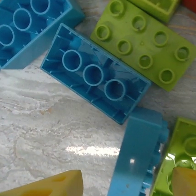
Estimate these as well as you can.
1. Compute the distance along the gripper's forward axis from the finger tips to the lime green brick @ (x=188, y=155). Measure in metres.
0.024 m
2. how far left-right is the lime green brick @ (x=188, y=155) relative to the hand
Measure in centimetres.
4.1 cm right
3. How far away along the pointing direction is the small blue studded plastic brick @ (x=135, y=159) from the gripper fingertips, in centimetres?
1.2 cm
